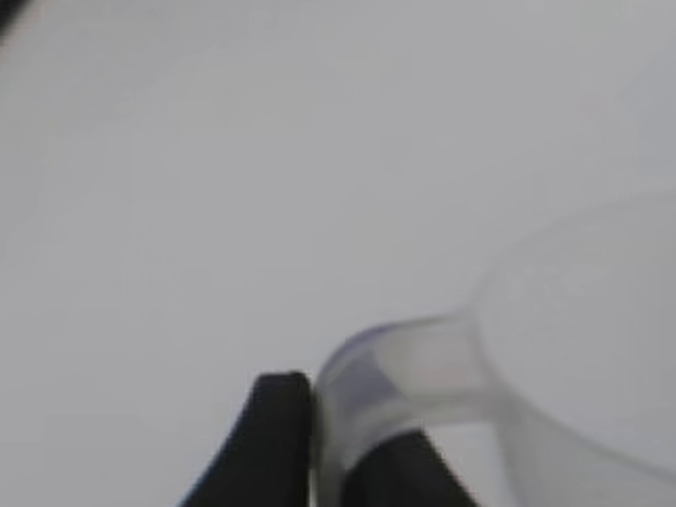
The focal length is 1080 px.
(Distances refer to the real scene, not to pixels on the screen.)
How far apart, point to point, are the point at (x=461, y=17) and the point at (x=524, y=172)? -> 3.6 inches
What's the camera depth reading for the point at (x=564, y=105)? -> 17.6 inches
What distance separates the point at (x=549, y=133) from the camera? -> 17.5 inches
What's the camera depth reading for the point at (x=474, y=122)? -> 18.2 inches
Say the depth of the point at (x=524, y=172). -> 17.3 inches
Distance of the point at (x=549, y=133) relative to the point at (x=564, y=105)? -> 0.5 inches
